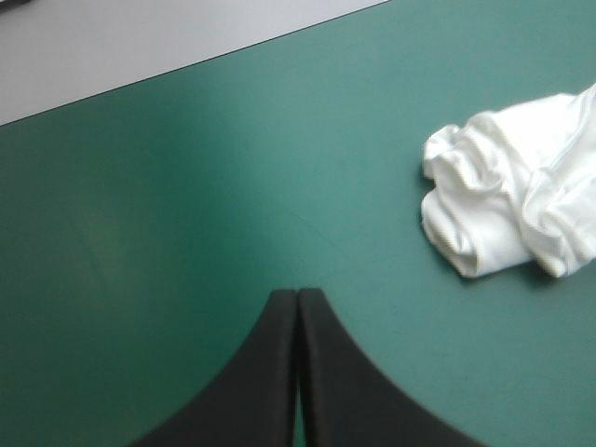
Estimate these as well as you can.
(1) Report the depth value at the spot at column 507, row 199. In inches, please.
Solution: approx. 16.1 inches
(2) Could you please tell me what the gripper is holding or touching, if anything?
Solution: The gripper doesn't appear to be holding anything.
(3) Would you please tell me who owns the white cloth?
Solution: I'm sorry, but I can't tell from the photo who owns the white cloth.
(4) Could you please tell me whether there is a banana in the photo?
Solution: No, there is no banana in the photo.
